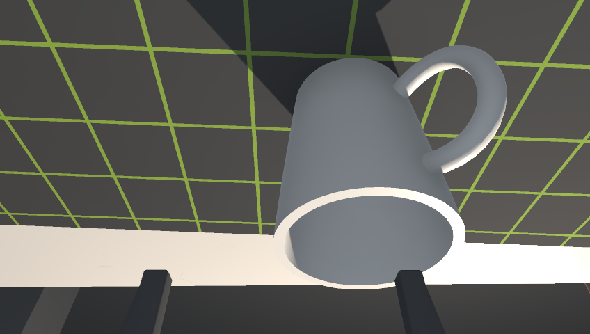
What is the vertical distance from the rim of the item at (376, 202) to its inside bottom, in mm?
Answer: 97
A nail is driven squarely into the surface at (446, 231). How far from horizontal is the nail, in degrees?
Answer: 3
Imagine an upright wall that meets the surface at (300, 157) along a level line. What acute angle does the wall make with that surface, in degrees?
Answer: 4
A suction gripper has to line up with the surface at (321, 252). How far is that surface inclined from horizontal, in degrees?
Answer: 86
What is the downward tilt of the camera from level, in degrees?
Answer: 43
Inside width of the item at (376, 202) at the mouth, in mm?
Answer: 72
